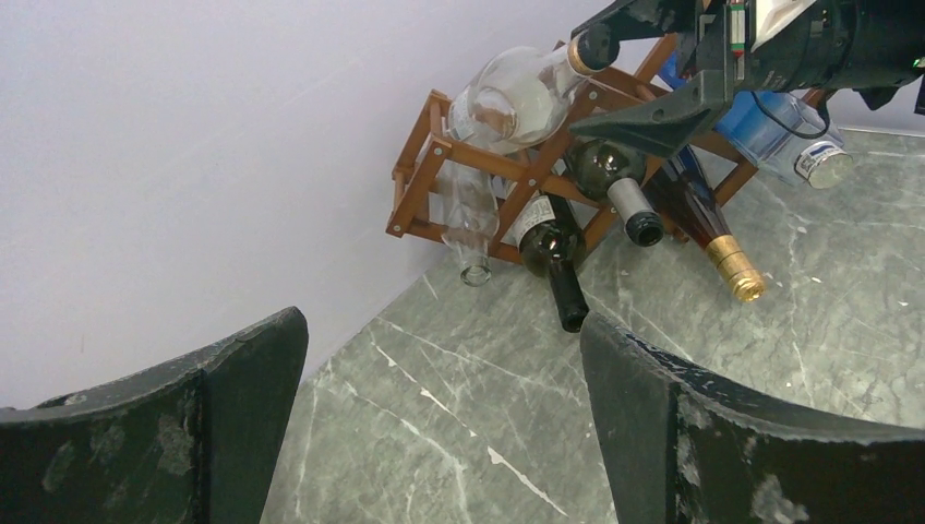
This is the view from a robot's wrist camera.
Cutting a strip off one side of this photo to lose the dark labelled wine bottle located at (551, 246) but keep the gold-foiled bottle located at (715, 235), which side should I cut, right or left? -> left
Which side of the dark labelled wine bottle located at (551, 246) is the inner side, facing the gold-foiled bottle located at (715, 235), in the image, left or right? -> right
